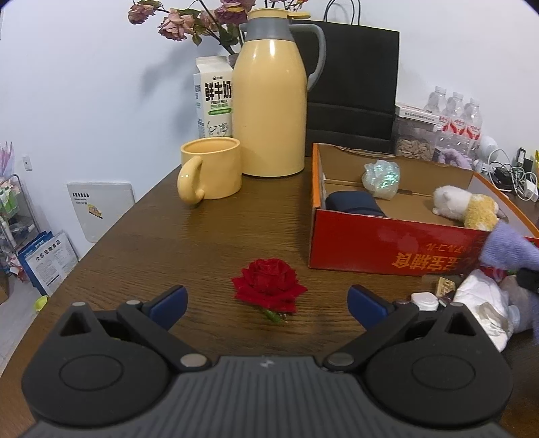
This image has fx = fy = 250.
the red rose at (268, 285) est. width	2.1 inches.
